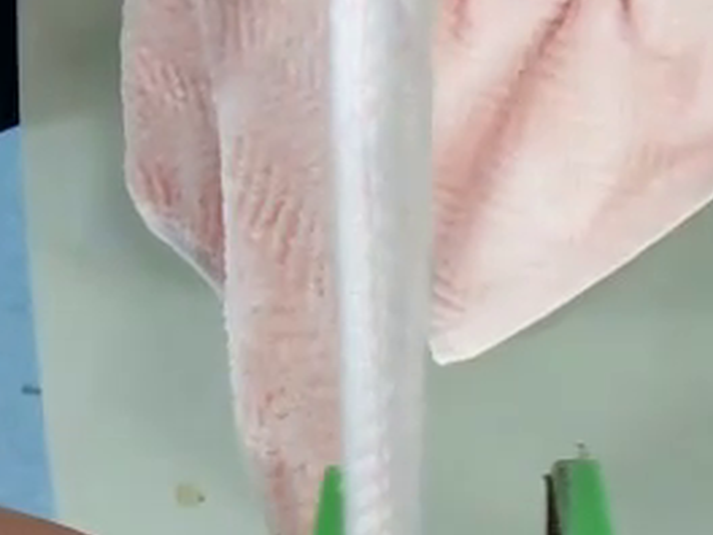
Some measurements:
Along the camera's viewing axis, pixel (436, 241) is 47.8 centimetres out.
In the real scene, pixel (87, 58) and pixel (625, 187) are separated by 30.5 centimetres, point to point.
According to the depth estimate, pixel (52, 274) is 57.8 centimetres from the camera.
